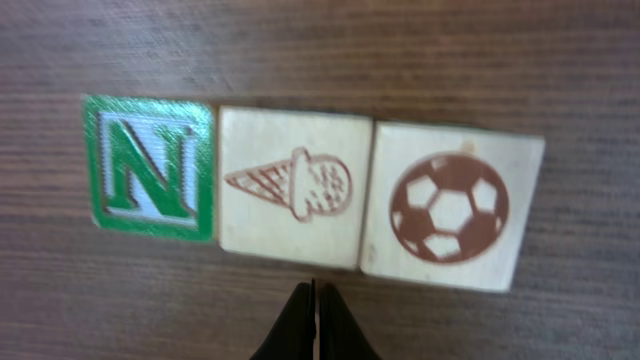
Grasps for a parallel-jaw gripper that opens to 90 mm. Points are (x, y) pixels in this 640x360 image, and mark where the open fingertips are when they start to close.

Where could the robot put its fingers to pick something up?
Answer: [[299, 291], [315, 15]]

